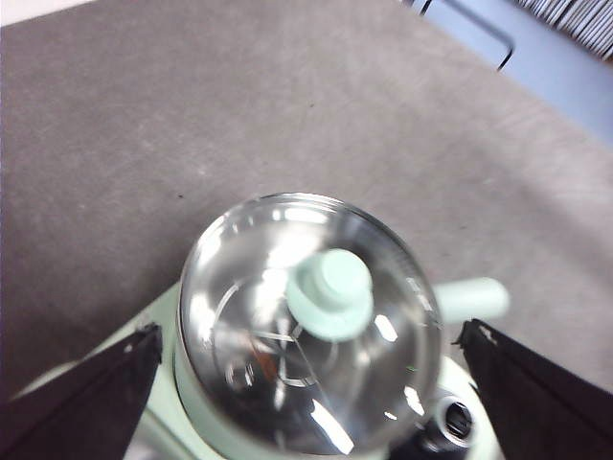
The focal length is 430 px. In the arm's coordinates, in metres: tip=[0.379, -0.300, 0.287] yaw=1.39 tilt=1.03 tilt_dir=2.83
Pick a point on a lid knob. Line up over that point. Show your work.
Lid knob: pixel (329, 291)
Spot straight below the gripper: (263, 436)
Offset right in the picture ≈ 0.022 m
Offset up in the picture ≈ 0.057 m
Picture right, in the arm's axes = (cos(yaw), sin(yaw)) = (cos(1.39), sin(1.39)) = (0.180, 0.984)
Picture up, in the arm's axes = (-sin(yaw), cos(yaw)) = (-0.984, 0.180)
Move = offset right * picture right + offset up * picture up = 0.022 * (0.180, 0.984) + 0.057 * (-0.984, 0.180) = (-0.052, 0.032) m
Target = tip + move = (0.379, -0.300) + (-0.052, 0.032) = (0.327, -0.268) m
Distance to move = sqrt((-0.052)^2 + 0.032^2) = 0.061 m
Already lined up (within 0.02 m)? 0.061 >= 0.02, so no
